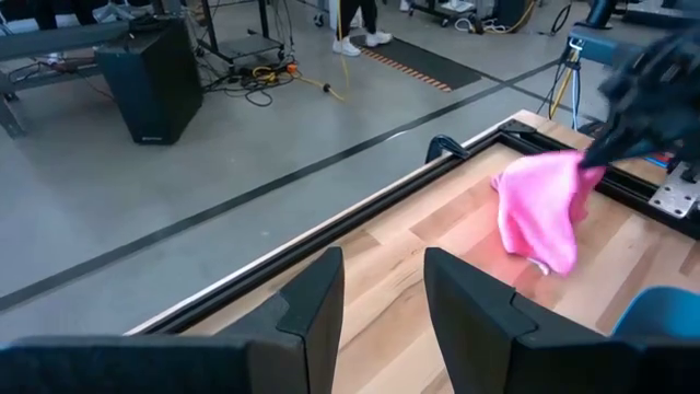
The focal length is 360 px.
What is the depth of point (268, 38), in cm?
336.1
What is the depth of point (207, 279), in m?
1.508
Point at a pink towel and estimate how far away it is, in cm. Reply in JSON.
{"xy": [537, 213], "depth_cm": 52.2}
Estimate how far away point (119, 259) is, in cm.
158.1
